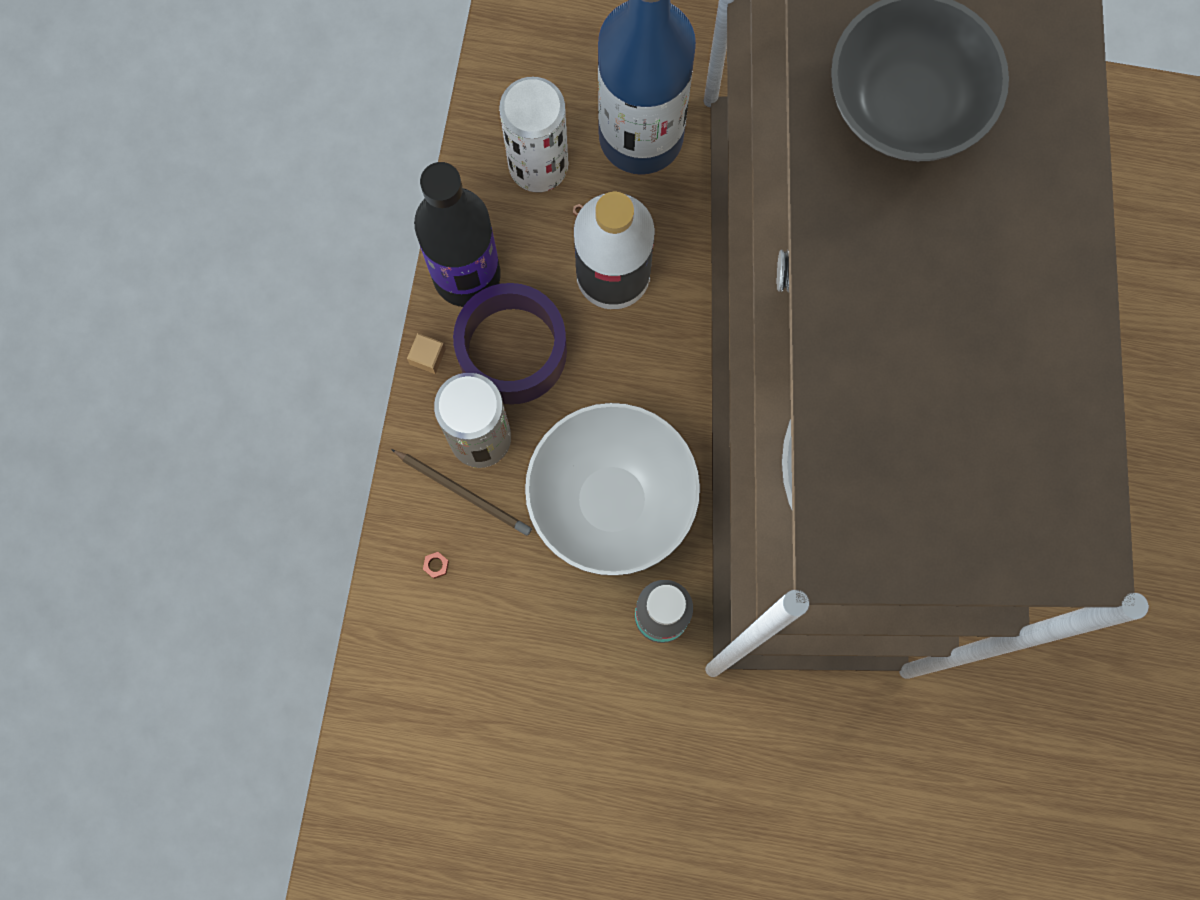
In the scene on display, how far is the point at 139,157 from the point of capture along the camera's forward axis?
2415 millimetres

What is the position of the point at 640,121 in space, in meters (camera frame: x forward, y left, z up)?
(1.305, -0.033, 0.267)

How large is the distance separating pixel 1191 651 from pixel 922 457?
0.678 metres

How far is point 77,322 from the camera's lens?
236.6cm

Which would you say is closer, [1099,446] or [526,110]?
[1099,446]

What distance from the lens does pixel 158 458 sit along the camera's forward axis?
232.7 centimetres

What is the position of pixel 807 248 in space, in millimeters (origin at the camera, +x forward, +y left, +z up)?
(800, -103, 101)

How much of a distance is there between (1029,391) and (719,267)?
24.97 inches

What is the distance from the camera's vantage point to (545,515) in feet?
4.388

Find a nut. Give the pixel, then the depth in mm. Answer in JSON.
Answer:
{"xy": [430, 559], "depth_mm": 1349}

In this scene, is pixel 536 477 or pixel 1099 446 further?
pixel 536 477

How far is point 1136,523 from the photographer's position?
1.364 metres

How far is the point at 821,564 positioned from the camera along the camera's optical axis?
770 mm

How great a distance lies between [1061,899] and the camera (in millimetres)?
1306

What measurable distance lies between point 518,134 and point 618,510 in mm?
324

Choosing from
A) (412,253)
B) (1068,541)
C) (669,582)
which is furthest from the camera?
(412,253)

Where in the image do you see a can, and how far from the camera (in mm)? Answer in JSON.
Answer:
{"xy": [473, 419], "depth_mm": 1245}

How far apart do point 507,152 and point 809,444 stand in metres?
0.659

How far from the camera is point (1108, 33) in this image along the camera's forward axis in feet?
8.038
